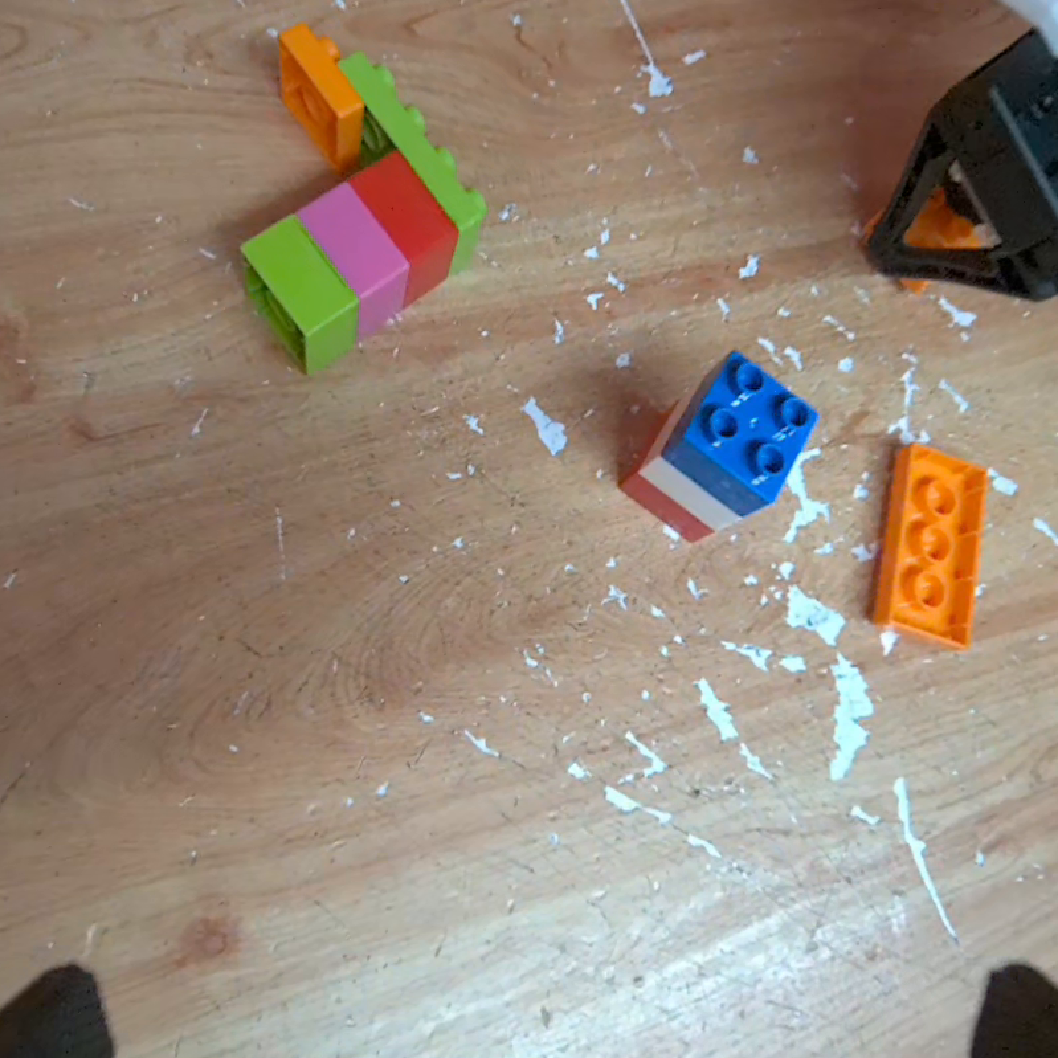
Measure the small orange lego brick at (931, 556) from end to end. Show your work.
True span ≈ 6.3 cm
Opposite edges: (920, 633), (946, 456)
Span in the image = √((946 − 920)² + (633 − 456)²) = 179 px
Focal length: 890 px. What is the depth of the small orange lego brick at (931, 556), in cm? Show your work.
Distance = focal length × true span / span in the image = 890 × 6.3 / 179 = 31.3 cm
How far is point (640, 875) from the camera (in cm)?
27.7
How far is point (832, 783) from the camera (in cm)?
29.8
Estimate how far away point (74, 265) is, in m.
0.276
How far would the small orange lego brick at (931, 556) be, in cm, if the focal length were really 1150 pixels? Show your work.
Distance = focal length × true span / span in the image = 1150 × 6.3 / 179 = 40.5 cm
